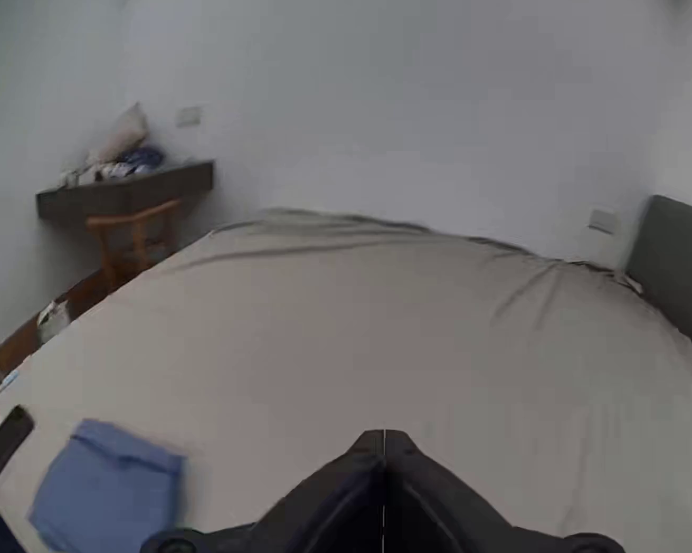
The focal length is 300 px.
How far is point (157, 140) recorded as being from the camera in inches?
57.24

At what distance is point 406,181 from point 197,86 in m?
1.22

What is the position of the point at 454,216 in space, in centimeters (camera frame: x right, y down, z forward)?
(49.5, -28.5, 131.0)

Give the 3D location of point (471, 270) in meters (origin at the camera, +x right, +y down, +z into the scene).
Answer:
(0.446, -0.025, 1.007)

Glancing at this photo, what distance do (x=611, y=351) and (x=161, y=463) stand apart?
3.428ft

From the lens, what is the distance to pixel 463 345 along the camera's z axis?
60.7cm

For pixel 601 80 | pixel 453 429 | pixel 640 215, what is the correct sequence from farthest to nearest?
pixel 640 215, pixel 601 80, pixel 453 429

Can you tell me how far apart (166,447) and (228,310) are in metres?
0.36

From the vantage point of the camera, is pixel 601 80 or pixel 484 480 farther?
pixel 601 80

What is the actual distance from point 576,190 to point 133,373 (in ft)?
5.64

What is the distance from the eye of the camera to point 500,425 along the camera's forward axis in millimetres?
406

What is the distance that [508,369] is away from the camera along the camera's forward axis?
1.767 ft

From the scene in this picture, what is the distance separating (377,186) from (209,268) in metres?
0.83

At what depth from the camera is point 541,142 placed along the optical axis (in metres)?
1.07

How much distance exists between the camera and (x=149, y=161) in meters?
1.28

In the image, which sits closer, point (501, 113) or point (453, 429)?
point (453, 429)

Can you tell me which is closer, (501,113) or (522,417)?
(522,417)

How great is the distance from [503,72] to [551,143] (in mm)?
388

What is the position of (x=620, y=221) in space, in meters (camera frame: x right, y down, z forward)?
(1.378, -0.327, 1.082)

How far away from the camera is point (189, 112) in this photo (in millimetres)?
1356

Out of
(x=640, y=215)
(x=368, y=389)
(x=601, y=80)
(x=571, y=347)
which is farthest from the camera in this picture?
(x=640, y=215)

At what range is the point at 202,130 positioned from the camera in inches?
54.66

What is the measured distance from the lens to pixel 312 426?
1.326ft
